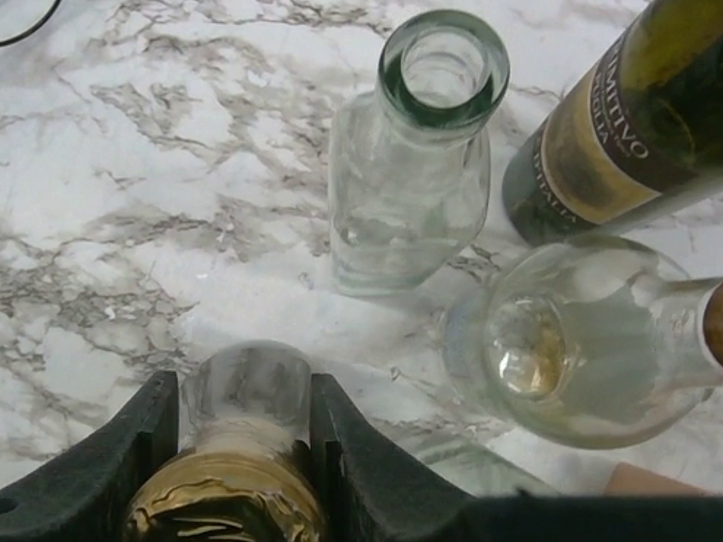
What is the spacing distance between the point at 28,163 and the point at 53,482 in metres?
0.388

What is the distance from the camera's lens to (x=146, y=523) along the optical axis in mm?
75

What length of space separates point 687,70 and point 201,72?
29.5 centimetres

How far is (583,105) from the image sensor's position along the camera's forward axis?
0.910ft

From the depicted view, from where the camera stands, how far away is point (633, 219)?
312mm

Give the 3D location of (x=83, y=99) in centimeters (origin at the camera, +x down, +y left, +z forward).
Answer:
(-11.6, 18.7, 41.1)

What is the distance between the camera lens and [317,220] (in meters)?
0.407

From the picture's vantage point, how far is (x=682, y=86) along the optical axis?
0.735ft

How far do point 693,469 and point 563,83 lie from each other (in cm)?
24.9

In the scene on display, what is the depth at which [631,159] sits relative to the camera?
0.844 feet

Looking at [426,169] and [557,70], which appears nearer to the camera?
[426,169]

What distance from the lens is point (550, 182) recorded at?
0.328 metres

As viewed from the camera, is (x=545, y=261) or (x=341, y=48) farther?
(x=341, y=48)

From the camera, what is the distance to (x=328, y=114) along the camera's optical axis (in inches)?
16.43

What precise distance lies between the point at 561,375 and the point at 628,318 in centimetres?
3.9

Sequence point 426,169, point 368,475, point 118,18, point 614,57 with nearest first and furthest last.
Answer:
point 368,475
point 426,169
point 614,57
point 118,18

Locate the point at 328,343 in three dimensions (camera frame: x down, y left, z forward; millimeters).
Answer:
(45, 22, 397)

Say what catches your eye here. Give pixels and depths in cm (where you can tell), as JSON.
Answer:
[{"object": "dark green bottle", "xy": [687, 98], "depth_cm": 22.4}, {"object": "round clear bottle", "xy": [585, 338]}, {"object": "clear empty bottle", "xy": [417, 156]}]
